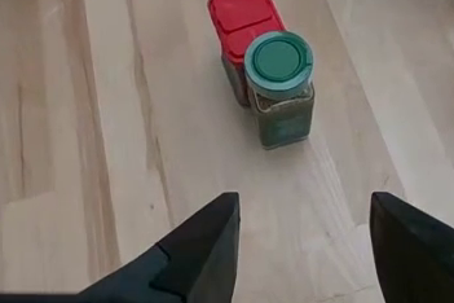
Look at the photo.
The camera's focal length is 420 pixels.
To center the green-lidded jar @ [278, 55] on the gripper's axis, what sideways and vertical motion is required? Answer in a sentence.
You'd go 2mm to the left and 9mm up.
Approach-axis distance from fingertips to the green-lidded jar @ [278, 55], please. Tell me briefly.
About 175mm, forward only.
